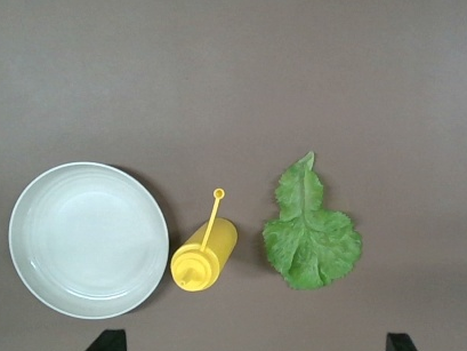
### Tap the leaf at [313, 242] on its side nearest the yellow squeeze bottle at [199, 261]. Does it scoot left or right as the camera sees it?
right

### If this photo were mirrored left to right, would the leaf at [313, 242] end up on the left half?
yes

